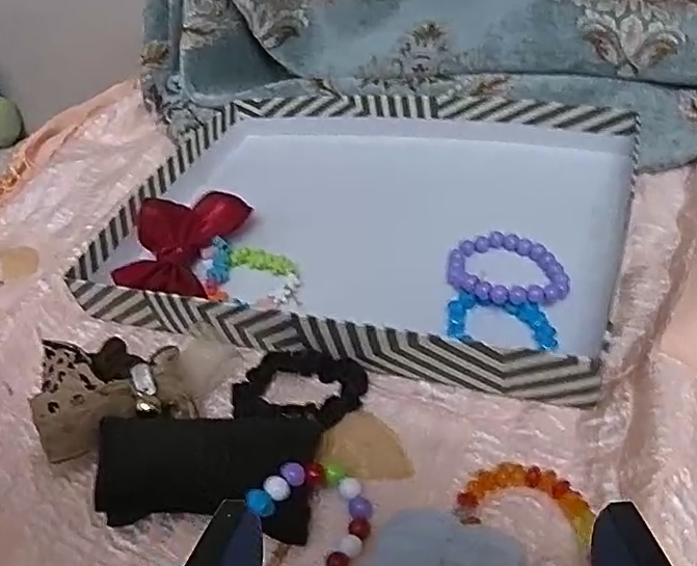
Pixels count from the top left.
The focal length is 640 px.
Find the distance between pixel (x=23, y=188) and the camera. (in millimeters)
Answer: 586
Between pixel (x=199, y=393) and pixel (x=570, y=52), what's closest to the camera?
Answer: pixel (x=199, y=393)
Give me the depth of pixel (x=383, y=115). (in millimeters)
Answer: 480
